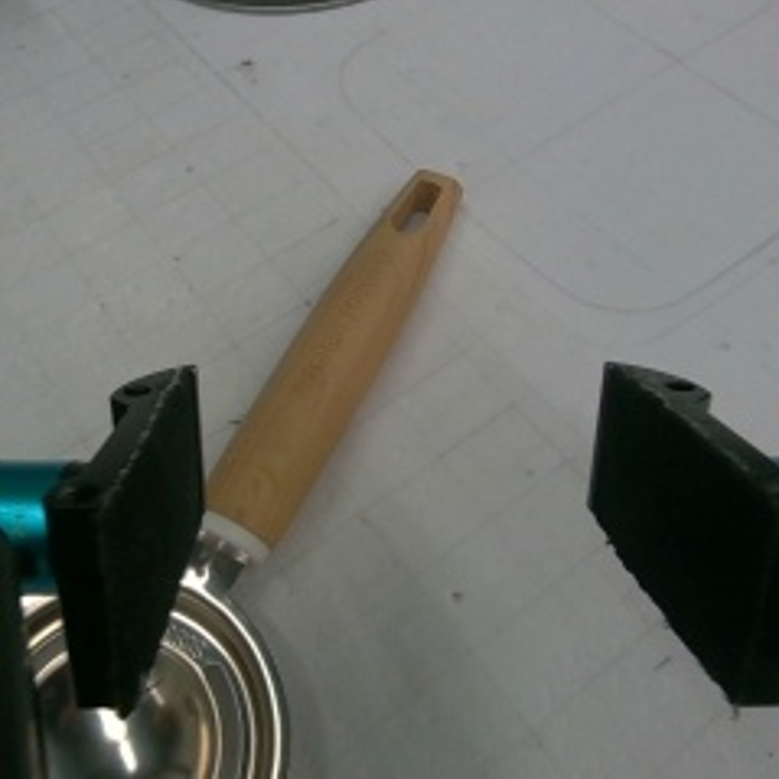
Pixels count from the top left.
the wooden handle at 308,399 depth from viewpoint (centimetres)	16
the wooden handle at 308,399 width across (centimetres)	2
